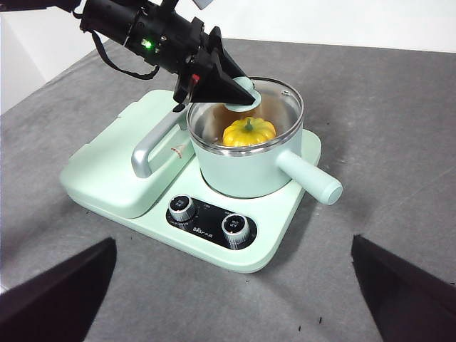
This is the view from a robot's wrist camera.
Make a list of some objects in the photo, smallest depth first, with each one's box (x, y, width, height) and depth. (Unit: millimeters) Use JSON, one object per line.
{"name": "mint green saucepan", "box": [187, 78, 156, 126], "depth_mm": 399}
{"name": "mint green electric stove", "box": [61, 90, 260, 183], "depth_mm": 425}
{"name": "yellow toy pumpkin", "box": [222, 117, 54, 30], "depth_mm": 454}

